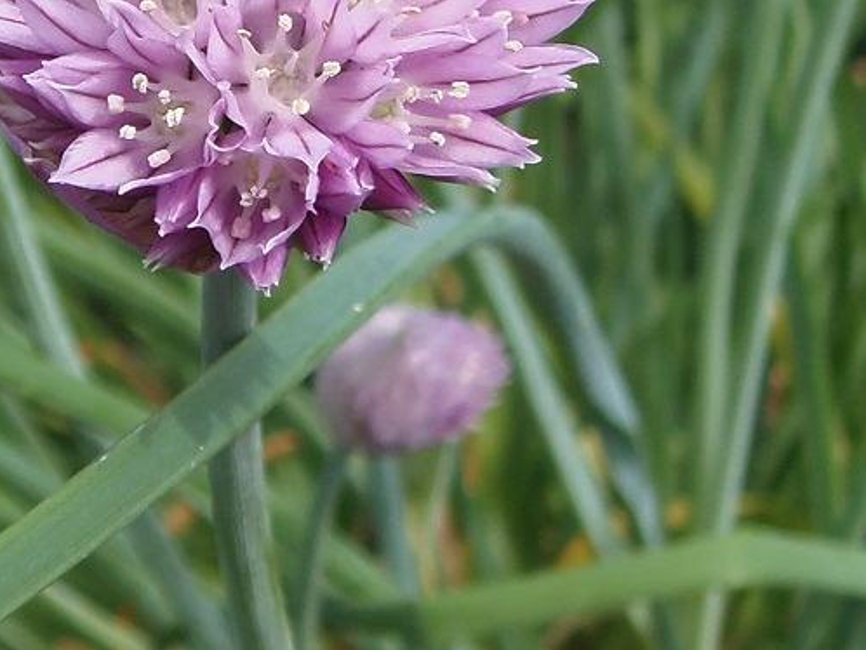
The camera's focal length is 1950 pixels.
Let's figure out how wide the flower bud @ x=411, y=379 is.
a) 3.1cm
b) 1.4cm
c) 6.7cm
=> b
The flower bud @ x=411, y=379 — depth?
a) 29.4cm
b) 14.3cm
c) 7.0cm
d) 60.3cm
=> b
